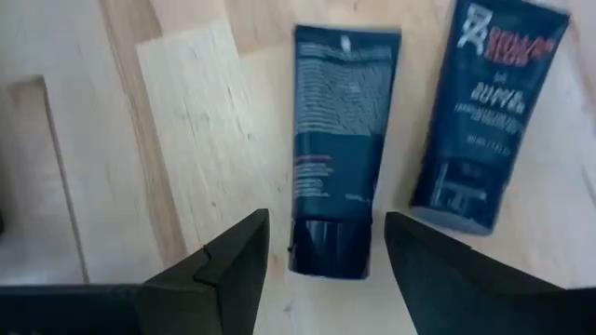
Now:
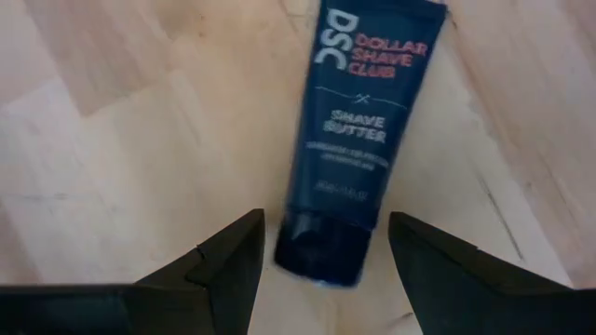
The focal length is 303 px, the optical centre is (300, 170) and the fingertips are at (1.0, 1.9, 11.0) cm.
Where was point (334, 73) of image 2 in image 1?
[473, 56]
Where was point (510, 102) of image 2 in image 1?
out of view
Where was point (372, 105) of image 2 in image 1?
[507, 85]
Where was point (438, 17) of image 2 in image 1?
[562, 23]
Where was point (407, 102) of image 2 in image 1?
[535, 89]
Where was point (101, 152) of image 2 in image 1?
[249, 86]
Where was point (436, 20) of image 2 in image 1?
[560, 25]
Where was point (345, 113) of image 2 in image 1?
[488, 86]
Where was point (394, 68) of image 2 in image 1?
[525, 58]
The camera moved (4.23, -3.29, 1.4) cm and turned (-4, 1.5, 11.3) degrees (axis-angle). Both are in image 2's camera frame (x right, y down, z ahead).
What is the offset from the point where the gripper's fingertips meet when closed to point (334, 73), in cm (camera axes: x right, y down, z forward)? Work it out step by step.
Match in image 1: (473, 56)
Lens distortion: small
Corrected for the turn = (473, 56) rotated by (4, -1.5, -11.3) degrees = (440, 1)
Shift in x = 440 - 334 = 106 px
Pixels from centre = 440 - 300 = 140 px
Depth = (focal length * move right - pixels from centre * move ahead) / shift = (303 * 4.23 - 140 * 1.4) / 106 = (1281.69 - 196) / 106 = 1085.69 / 106 = 10.2 cm
Right of the camera = (x - centre x) * depth / focal length = (334 - 300) * 10.2 / 303 = 1.1 cm
Down from the camera = (y - centre y) * depth / focal length = (73 - 170) * 10.2 / 303 = -3.3 cm
Offset = (right, down, depth) - fingertips = (1.1, -3.3, 10.2) - (1.0, 1.9, 11.0) = (0.1, -5.2, -0.8) cm
Is that point where the fingertips would close? no
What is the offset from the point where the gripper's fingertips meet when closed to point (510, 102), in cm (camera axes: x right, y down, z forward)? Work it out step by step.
Match in image 1: out of view, so can't triangulate
Estimated depth: about 10.9 cm
Right of the camera: about 7.7 cm
Down from the camera: about -2.5 cm
Offset = (right, down, depth) - fingertips = (7.7, -2.5, 10.9) - (1.0, 1.9, 11.0) = (6.7, -4.4, -0.1) cm
Is that point where the fingertips would close? no
